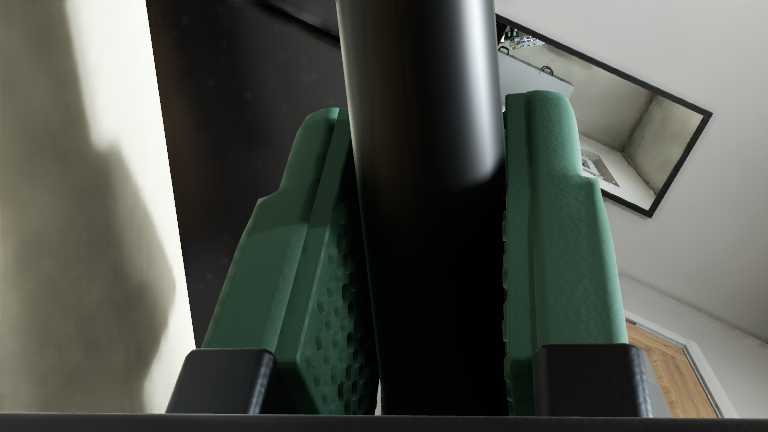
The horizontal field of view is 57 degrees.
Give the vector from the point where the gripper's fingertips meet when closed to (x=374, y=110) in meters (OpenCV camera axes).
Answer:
(-0.012, -0.008, -0.033)

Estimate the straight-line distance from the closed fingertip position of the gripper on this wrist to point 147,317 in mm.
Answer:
61

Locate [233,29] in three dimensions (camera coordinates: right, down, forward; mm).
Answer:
(-59, -74, 280)

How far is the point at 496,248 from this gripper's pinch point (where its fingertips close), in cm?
2.9

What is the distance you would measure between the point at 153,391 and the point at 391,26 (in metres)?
0.085

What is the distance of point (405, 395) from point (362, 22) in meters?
0.056

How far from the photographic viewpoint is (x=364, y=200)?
10.5 cm

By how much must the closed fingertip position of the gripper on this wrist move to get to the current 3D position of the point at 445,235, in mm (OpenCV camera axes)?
(-3, 9, -31)

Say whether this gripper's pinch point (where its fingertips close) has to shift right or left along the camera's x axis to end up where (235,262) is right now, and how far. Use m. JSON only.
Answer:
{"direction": "left", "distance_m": 0.032}

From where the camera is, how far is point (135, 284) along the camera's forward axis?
12.9 cm

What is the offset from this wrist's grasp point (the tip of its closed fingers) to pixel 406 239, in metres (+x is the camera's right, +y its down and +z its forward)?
(-0.008, 0.009, -0.029)

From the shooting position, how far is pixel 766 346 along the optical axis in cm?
259.8

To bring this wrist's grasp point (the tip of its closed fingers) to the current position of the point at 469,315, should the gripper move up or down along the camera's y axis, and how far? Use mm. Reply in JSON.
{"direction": "down", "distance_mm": 21}

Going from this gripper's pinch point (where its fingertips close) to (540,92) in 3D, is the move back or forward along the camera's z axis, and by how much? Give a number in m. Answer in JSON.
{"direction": "back", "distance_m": 0.019}

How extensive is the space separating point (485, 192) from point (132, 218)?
6.6 centimetres

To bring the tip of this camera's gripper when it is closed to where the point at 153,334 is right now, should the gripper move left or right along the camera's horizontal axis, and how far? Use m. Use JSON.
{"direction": "left", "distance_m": 0.055}

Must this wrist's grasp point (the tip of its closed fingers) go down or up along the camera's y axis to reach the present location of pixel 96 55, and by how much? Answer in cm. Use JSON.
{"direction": "up", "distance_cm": 2.0}

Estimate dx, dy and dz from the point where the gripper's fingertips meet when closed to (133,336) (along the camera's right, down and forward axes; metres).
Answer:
(-0.056, 0.028, -0.002)

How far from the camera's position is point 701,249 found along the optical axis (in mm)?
2592

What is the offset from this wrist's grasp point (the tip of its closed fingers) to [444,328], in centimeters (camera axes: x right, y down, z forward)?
(-0.2, 2.3, -2.7)
